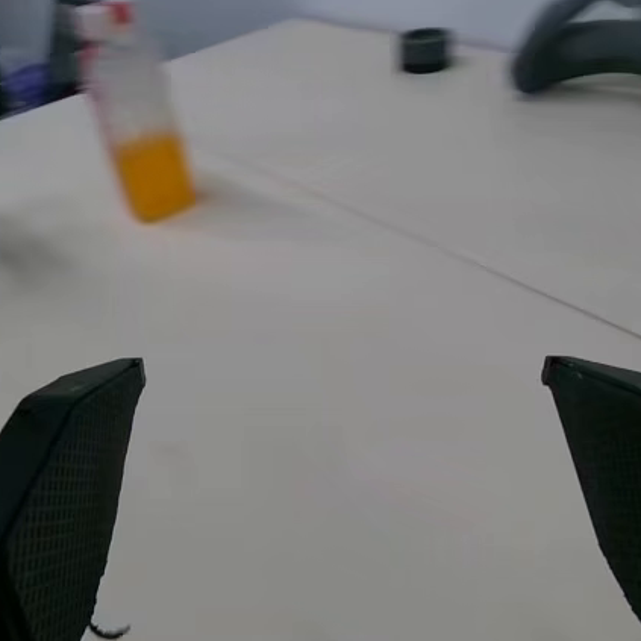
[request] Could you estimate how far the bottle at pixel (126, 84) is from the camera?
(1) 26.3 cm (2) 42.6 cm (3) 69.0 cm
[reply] (2) 42.6 cm
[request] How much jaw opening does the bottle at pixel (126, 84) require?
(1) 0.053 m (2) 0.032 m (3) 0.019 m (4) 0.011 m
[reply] (1) 0.053 m
